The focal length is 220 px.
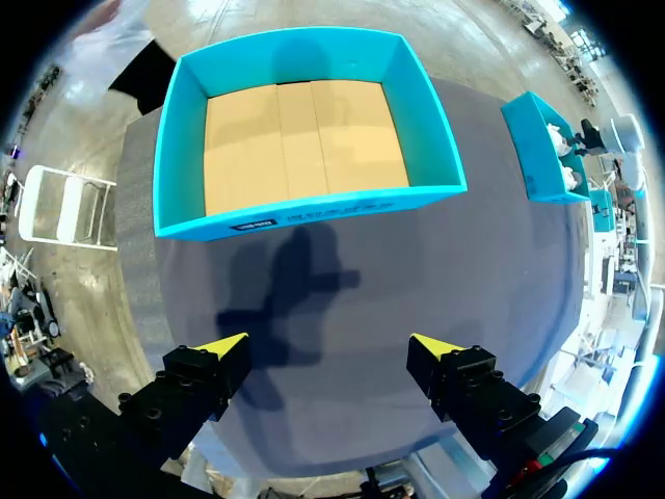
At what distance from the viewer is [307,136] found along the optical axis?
33.5 cm

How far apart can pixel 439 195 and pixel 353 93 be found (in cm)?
27.4

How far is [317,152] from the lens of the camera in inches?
13.32

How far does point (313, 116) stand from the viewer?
1.099ft

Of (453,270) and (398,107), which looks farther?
(453,270)

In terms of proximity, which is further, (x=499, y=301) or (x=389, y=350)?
(x=499, y=301)

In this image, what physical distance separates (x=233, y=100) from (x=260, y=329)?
423mm

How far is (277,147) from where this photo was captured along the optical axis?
1.080 ft

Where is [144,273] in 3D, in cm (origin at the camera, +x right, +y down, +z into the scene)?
(-35.3, 3.7, 30.7)

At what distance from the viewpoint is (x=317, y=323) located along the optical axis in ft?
1.148

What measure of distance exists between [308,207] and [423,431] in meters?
0.596

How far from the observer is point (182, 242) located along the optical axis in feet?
1.037

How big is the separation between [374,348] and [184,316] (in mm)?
349

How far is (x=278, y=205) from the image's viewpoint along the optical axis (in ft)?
0.659

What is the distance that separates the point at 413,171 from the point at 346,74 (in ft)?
0.768

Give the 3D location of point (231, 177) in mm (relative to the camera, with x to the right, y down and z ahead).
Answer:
(-165, -128, 322)

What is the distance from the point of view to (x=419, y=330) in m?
0.374

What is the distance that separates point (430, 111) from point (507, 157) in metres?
0.371

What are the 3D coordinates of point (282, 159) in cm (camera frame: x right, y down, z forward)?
(-8.0, -15.6, 33.1)

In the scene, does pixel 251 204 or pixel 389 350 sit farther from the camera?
pixel 389 350

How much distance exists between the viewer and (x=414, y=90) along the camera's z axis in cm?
25.6
